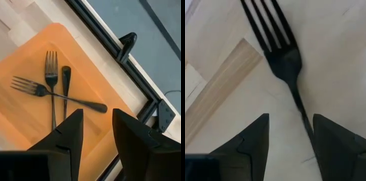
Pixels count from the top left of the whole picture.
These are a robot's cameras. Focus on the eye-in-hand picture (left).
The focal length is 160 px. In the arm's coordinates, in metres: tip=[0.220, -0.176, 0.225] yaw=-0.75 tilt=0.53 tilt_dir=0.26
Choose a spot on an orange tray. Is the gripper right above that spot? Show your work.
Orange tray: pixel (2, 85)
Where the gripper would land: (57, 107)
Gap right in the image ≈ -0.101 m
Gap up in the image ≈ 0.039 m
Image right, in the arm's axes = (cos(yaw), sin(yaw)) = (cos(-0.75), sin(-0.75)) = (0.732, -0.682)
Image up, in the arm's axes = (-sin(yaw), cos(yaw)) = (0.682, 0.732)
Move = gap right × image right + gap up × image up = -0.101 × (0.732, -0.682) + 0.039 × (0.682, 0.732) = (-0.047, 0.097) m
New position = tip + move = (0.220, -0.176) + (-0.047, 0.097) = (0.173, -0.079) m
Distance to move = √((-0.047)² + 0.097²) = 0.108 m
Lined up (within 0.02 m)? 0.108 ≥ 0.02, so no
